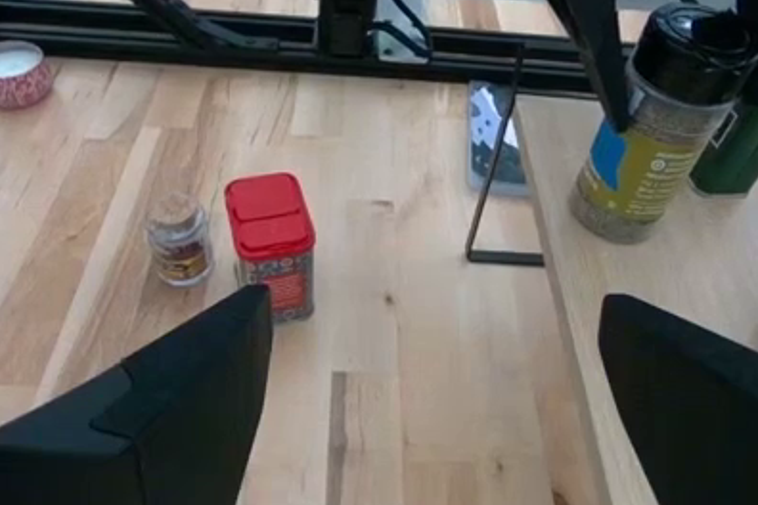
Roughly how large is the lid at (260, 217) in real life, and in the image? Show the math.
True size ≈ 4.7 cm
Endpoints: (229, 224), (306, 209)
Size in the image = sqrt((306 - 229)^2 + (224 - 209)^2) = 78 px
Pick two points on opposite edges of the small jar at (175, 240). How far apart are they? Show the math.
True size ≈ 3.8 cm
Endpoints: (149, 244), (208, 236)
Size in the image = sqrt((208 - 149)^2 + (244 - 236)^2) = 60 px
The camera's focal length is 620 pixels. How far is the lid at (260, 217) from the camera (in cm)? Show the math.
Depth = focal length * true size / size in the image = 620 * 4.7 / 78 = 37.4 cm
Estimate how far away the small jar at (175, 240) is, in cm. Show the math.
Depth = focal length * true size / size in the image = 620 * 3.8 / 60 = 39.3 cm
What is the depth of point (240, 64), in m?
0.618
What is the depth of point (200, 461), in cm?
7.5
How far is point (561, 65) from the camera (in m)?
0.650
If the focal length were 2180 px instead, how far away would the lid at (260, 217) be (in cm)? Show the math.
Depth = focal length * true size / size in the image = 2180 * 4.7 / 78 = 131.4 cm
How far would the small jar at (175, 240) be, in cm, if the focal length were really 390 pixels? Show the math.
Depth = focal length * true size / size in the image = 390 * 3.8 / 60 = 24.7 cm
